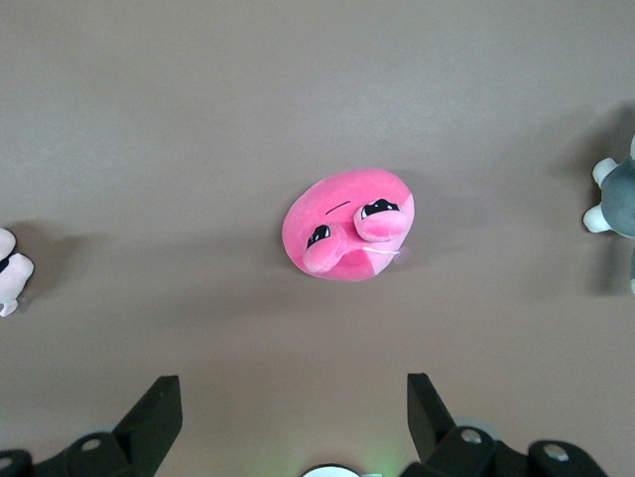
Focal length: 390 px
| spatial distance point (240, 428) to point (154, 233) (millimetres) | 377 |
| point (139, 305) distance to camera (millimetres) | 649 |
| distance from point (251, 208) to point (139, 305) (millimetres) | 259 |
